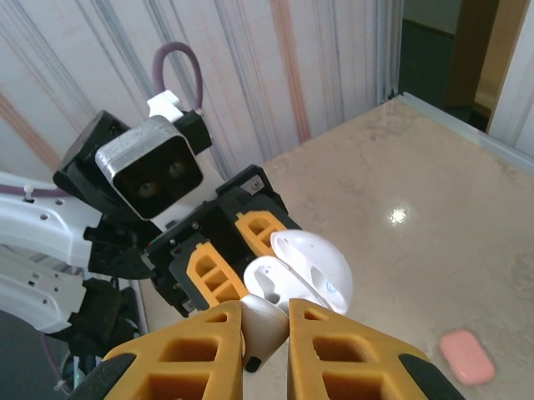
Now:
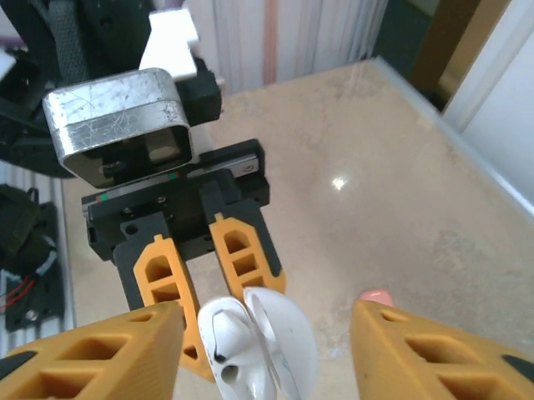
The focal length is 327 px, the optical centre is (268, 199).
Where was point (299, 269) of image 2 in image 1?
[369, 319]
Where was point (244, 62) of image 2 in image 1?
[278, 126]
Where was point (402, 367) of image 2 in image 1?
on the gripper
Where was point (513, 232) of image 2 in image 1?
out of view
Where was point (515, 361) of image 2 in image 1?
on the gripper
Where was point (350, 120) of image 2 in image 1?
[390, 158]
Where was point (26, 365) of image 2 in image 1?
on the gripper
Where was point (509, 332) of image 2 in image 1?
out of view
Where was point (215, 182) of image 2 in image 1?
moved
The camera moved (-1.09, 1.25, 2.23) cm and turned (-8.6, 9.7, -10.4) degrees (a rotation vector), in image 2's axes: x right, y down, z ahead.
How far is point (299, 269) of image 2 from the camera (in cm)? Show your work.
In image 1: (369, 319)
Lens distortion: small
With the camera's turn undone = (369, 319) rotated by (8.6, -9.7, 10.4) degrees = (291, 273)
Shift in x = 291 − 299 = -8 px, too small to triangulate
Depth ≈ 48.6 cm
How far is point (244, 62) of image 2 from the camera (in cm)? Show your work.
In image 1: (278, 126)
Lens distortion: small
With the camera's turn undone = (278, 126) rotated by (8.6, -9.7, 10.4) degrees = (240, 70)
Shift in y = 70 − 62 = 8 px, too small to triangulate
Depth ≈ 73.5 cm
